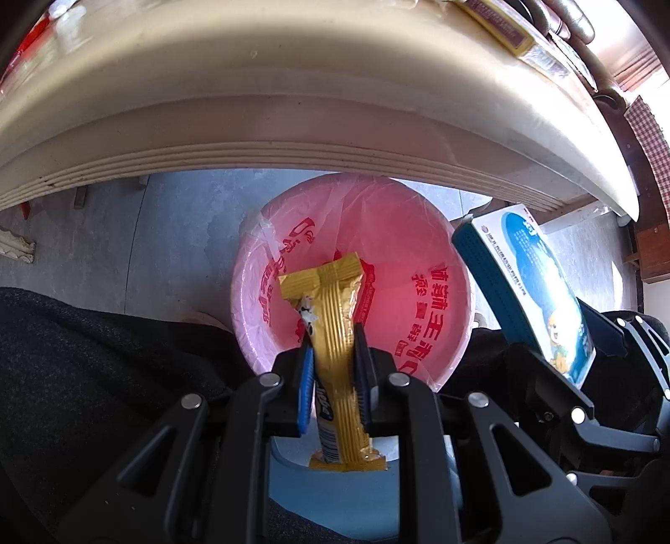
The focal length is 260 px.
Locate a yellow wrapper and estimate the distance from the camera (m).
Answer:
[335, 318], 0.105 m

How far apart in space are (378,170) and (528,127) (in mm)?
107

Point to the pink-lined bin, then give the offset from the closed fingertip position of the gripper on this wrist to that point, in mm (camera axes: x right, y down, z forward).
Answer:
(394, 279), offset (93, -19, 266)

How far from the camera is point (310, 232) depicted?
343 mm

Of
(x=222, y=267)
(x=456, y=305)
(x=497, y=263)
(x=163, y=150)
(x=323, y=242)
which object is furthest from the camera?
(x=222, y=267)

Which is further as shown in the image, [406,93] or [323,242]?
[323,242]

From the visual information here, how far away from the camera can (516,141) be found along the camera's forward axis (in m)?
0.092

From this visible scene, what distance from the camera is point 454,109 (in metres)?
0.081

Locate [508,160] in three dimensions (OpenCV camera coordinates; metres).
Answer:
(0.112, -0.071, 0.129)

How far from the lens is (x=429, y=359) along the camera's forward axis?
0.900ft

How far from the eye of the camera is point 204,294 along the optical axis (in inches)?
18.15

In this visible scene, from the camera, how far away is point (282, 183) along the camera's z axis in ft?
1.737

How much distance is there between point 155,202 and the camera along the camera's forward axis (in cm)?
46.6

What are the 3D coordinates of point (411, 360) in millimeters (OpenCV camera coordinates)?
(93, 113, 295)

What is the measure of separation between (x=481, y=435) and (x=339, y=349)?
65 mm

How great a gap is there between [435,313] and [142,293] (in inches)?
21.68

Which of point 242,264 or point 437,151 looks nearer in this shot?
point 437,151

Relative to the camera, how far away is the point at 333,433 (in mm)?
96
